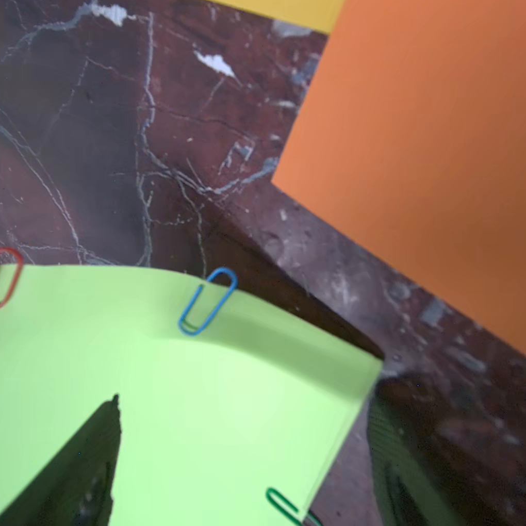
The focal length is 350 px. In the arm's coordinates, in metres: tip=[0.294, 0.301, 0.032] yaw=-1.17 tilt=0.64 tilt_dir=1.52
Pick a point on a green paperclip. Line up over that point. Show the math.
Green paperclip: pixel (270, 492)
Going straight down, the gripper lands at: (273, 386)
Gap right in the image ≈ -0.002 m
Gap up in the image ≈ -0.041 m
Image right, in the arm's axes = (cos(yaw), sin(yaw)) = (cos(-1.17), sin(-1.17)) = (0.390, -0.921)
Image up, in the arm's axes = (-sin(yaw), cos(yaw)) = (0.921, 0.390)
Move = gap right * image right + gap up * image up = -0.002 * (0.390, -0.921) + (-0.041) * (0.921, 0.390) = (-0.039, -0.014) m
Target = tip + move = (0.294, 0.301) + (-0.039, -0.014) = (0.255, 0.287) m
Length of the move = sqrt((-0.039)^2 + (-0.014)^2) = 0.041 m
Lined up to begin with (within 0.02 m)? 0.041 >= 0.02, so no
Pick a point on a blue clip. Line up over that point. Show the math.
Blue clip: pixel (191, 331)
Going straight down, the gripper lands at: (273, 386)
Gap right in the image ≈ -0.032 m
Gap up in the image ≈ 0.009 m
Image right, in the arm's axes = (cos(yaw), sin(yaw)) = (cos(-1.17), sin(-1.17)) = (0.390, -0.921)
Image up, in the arm's axes = (-sin(yaw), cos(yaw)) = (0.921, 0.390)
Move = gap right * image right + gap up * image up = -0.032 * (0.390, -0.921) + 0.009 * (0.921, 0.390) = (-0.004, 0.033) m
Target = tip + move = (0.294, 0.301) + (-0.004, 0.033) = (0.290, 0.334) m
Length of the move = sqrt((-0.004)^2 + 0.033^2) = 0.033 m
Lined up to begin with (within 0.02 m)? 0.033 >= 0.02, so no
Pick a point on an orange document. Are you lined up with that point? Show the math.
Orange document: pixel (518, 140)
Going straight down, the gripper lands at: (273, 386)
Gap right in the image ≈ 0.052 m
Gap up in the image ≈ 0.069 m
Image right, in the arm's axes = (cos(yaw), sin(yaw)) = (cos(-1.17), sin(-1.17)) = (0.390, -0.921)
Image up, in the arm's axes = (-sin(yaw), cos(yaw)) = (0.921, 0.390)
Move = gap right * image right + gap up * image up = 0.052 * (0.390, -0.921) + 0.069 * (0.921, 0.390) = (0.084, -0.021) m
Target = tip + move = (0.294, 0.301) + (0.084, -0.021) = (0.378, 0.280) m
Length of the move = sqrt(0.084^2 + (-0.021)^2) = 0.087 m
Lined up (within 0.02 m)? 0.087 >= 0.02, so no
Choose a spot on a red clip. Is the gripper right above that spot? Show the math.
Red clip: pixel (5, 249)
Going straight down, the gripper lands at: (273, 386)
Gap right in the image ≈ -0.207 m
Gap up in the image ≈ 0.005 m
Image right, in the arm's axes = (cos(yaw), sin(yaw)) = (cos(-1.17), sin(-1.17)) = (0.390, -0.921)
Image up, in the arm's axes = (-sin(yaw), cos(yaw)) = (0.921, 0.390)
Move = gap right * image right + gap up * image up = -0.207 * (0.390, -0.921) + 0.005 * (0.921, 0.390) = (-0.076, 0.193) m
Target = tip + move = (0.294, 0.301) + (-0.076, 0.193) = (0.218, 0.494) m
Length of the move = sqrt((-0.076)^2 + 0.193^2) = 0.207 m
Lined up (within 0.02 m)? 0.207 >= 0.02, so no
